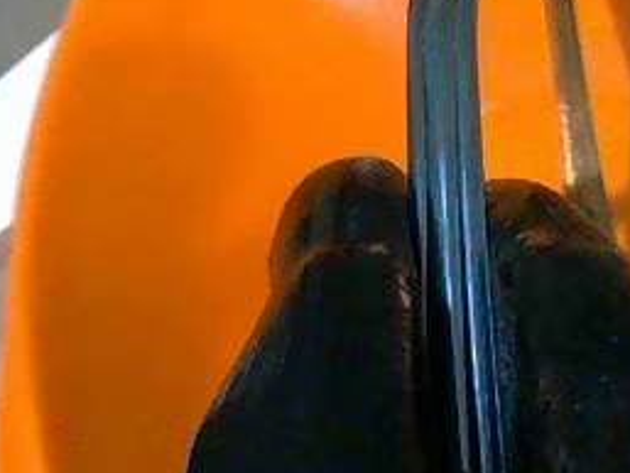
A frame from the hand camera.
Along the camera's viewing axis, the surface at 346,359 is 0.066 m out.
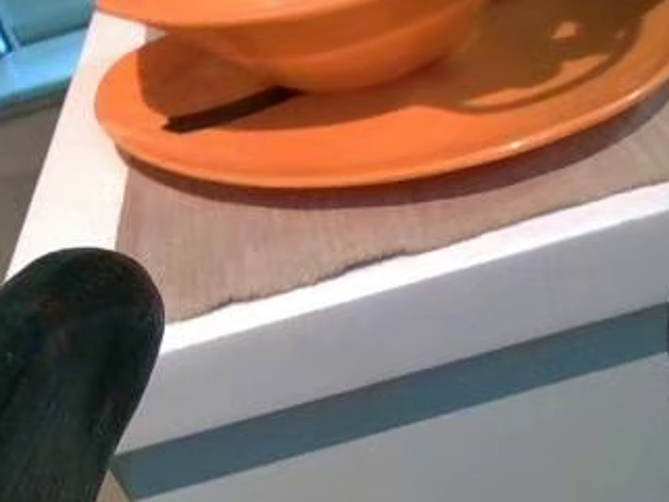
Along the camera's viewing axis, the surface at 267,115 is 0.322 m out.
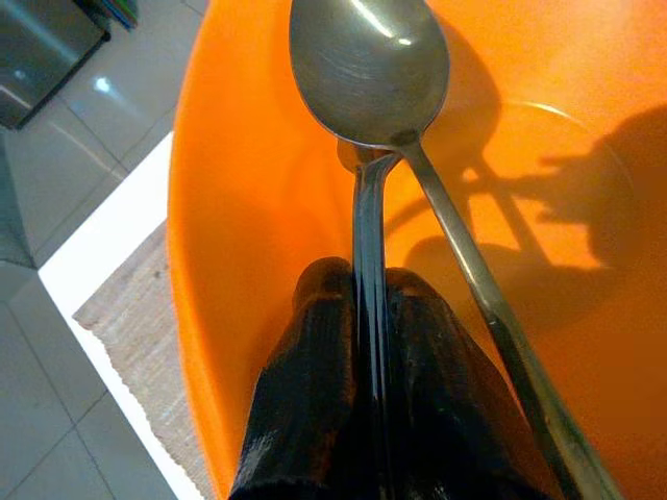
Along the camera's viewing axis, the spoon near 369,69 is 0.117 m out.
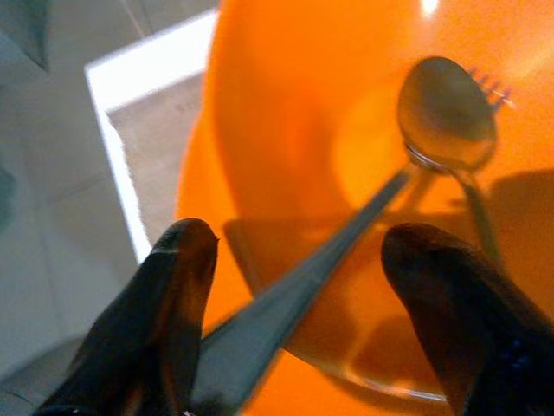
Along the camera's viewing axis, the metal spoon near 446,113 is 0.141 m out.
